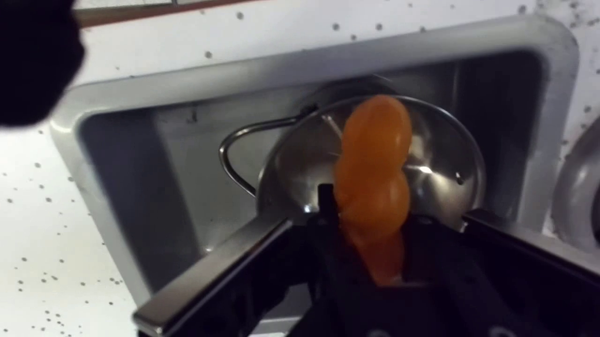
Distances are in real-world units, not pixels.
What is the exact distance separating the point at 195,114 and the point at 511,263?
204mm

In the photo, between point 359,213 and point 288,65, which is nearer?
point 359,213

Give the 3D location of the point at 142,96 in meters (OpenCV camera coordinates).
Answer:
(-0.077, -0.036, 0.169)

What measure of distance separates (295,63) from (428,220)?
0.295 ft

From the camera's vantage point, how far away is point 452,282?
3.46 inches

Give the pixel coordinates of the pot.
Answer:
(440, 192)

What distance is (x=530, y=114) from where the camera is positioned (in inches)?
6.49

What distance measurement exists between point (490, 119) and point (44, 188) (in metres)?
0.285

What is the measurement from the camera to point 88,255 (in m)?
0.257

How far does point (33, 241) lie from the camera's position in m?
0.254

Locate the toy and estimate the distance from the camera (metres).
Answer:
(374, 186), 0.117 metres

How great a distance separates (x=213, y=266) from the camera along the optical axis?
0.327 feet

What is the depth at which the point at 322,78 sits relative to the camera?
16.2cm

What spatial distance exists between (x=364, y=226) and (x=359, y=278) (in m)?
0.032

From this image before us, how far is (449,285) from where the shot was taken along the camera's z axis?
87 millimetres

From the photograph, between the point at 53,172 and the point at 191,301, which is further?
the point at 53,172

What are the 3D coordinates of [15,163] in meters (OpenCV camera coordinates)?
(-0.186, -0.004, 0.226)

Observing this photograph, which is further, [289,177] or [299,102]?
[299,102]

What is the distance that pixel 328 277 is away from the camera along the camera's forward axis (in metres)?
0.091
